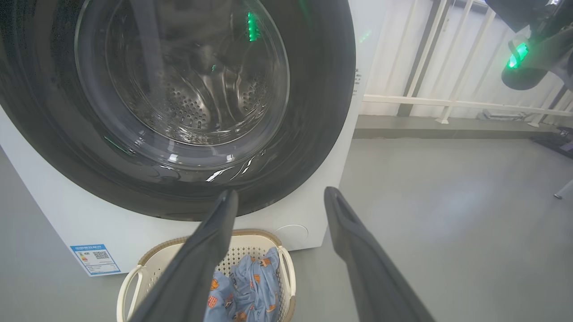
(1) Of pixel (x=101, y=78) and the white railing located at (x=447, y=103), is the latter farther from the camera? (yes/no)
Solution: yes
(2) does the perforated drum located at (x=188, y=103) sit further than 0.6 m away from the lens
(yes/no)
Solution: no
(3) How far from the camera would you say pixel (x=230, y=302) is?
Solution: about 43.4 cm
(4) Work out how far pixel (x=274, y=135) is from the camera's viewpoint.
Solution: about 39.8 cm
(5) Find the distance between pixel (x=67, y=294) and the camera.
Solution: about 45.5 cm
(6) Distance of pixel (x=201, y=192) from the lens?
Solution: about 39.0 cm
